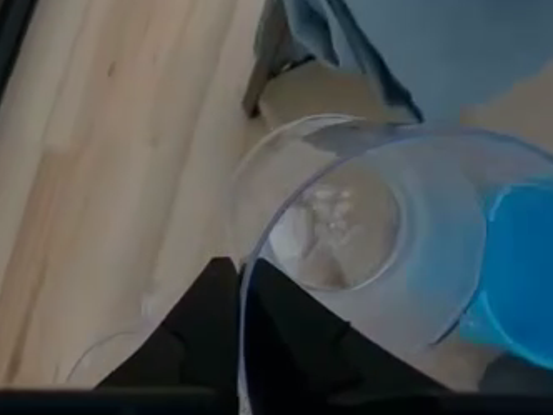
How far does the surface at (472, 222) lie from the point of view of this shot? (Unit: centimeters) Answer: 16.0
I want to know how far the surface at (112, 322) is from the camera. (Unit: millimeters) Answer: 337
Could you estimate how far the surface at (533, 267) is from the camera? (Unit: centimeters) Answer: 24.6
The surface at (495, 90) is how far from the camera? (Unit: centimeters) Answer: 21.3
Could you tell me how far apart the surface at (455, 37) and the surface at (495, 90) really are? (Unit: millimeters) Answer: 31
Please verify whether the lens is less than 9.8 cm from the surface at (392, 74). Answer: No.
